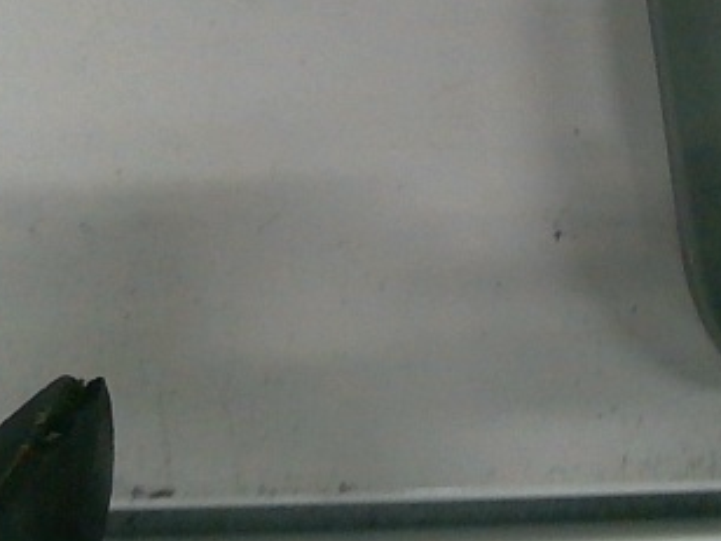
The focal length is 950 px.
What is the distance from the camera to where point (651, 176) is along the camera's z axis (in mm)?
156

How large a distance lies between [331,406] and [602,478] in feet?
0.146

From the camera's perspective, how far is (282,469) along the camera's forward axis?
0.482ft

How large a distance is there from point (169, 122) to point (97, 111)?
0.012 meters

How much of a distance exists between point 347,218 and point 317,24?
0.114ft

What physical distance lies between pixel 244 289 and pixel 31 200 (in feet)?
0.121

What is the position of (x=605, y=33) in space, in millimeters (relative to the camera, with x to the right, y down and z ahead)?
(43, -41, 161)

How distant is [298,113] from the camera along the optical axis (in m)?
0.156

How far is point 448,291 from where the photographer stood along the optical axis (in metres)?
0.152

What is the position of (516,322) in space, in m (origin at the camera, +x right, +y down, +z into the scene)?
(0.025, 0.008, 0.151)

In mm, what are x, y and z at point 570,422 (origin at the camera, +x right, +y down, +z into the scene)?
(33, 24, 151)

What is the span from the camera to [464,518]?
5.92 inches

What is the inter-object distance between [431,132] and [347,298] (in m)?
0.031

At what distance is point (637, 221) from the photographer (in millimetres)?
155

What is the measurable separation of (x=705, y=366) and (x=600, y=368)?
17mm

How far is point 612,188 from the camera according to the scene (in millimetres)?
156

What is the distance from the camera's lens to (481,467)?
0.150 meters

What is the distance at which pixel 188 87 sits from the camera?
0.512 feet
